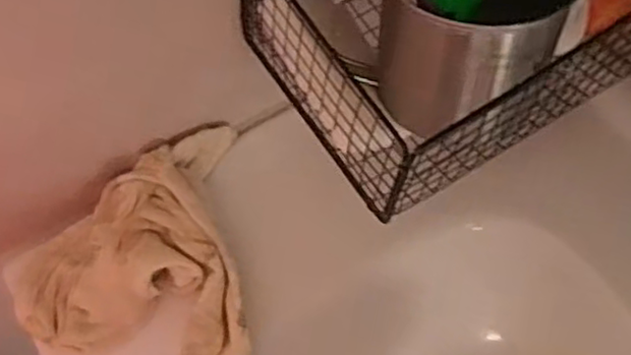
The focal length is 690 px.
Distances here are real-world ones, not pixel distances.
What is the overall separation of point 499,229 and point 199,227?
0.230 m

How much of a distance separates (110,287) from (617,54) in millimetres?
348

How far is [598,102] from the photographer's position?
537mm

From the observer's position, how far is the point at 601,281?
0.533 metres

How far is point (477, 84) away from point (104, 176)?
0.258 m

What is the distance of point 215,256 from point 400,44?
0.178 meters

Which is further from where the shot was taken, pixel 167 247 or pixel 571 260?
pixel 571 260

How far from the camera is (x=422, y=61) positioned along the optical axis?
14.20 inches

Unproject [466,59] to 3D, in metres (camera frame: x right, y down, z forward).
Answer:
(0.074, -0.059, 0.350)

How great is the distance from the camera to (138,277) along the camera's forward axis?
16.59 inches

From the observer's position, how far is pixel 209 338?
1.471 feet

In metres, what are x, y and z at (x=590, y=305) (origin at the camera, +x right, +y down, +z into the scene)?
(0.206, 0.097, 0.543)

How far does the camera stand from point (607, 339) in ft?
1.806

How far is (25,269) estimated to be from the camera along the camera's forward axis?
45.8 cm

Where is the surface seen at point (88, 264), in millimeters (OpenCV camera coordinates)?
(-151, 58, 444)

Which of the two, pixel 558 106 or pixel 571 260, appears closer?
pixel 558 106

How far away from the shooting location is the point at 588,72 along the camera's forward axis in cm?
43.0

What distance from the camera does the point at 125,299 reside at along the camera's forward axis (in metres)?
0.430

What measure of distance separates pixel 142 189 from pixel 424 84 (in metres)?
0.203

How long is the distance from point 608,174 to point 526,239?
0.265 ft
